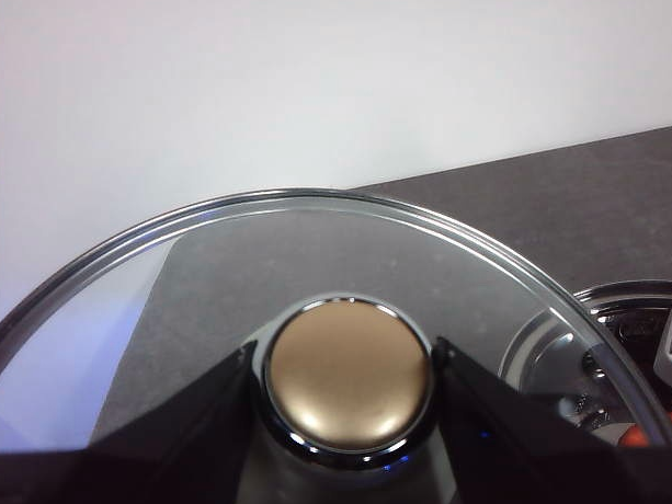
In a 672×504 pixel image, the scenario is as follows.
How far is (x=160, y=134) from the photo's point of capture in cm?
78.0

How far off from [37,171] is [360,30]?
557 millimetres

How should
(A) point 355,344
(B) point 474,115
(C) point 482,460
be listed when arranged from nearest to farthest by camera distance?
(C) point 482,460 < (A) point 355,344 < (B) point 474,115

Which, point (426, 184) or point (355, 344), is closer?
point (355, 344)

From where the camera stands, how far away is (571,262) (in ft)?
2.029

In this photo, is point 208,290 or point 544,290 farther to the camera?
point 208,290

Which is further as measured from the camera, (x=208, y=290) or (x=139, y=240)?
(x=208, y=290)

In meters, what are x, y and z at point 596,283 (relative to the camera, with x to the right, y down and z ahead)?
(0.307, 0.037, 0.583)

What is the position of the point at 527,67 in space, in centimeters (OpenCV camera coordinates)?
(28.1, -27.1, 72.8)

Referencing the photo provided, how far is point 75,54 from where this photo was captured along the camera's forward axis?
0.702 m

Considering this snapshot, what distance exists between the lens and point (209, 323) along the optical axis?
66.1 cm

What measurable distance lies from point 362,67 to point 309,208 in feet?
1.852

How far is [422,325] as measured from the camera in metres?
0.488

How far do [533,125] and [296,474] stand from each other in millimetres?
787

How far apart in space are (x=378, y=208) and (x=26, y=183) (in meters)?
0.811

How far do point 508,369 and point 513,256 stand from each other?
146 mm

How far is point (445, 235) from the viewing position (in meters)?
0.214

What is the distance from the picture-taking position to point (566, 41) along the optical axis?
706mm

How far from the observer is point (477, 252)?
0.208m

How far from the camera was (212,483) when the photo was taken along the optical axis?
95 millimetres

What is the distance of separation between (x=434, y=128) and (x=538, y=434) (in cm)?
75.2

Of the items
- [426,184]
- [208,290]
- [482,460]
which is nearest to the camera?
[482,460]

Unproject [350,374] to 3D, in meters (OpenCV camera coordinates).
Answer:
(0.003, 0.027, 0.110)
